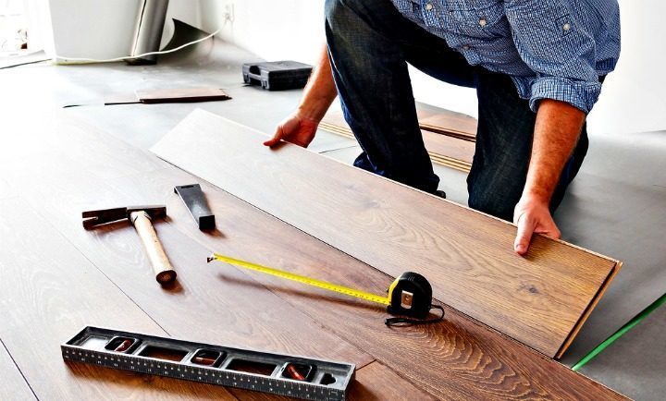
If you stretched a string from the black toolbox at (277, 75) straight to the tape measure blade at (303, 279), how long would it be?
Approx. 189.6 centimeters

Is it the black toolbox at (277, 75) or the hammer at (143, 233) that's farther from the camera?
The black toolbox

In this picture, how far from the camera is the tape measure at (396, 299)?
Approx. 166.1 centimeters

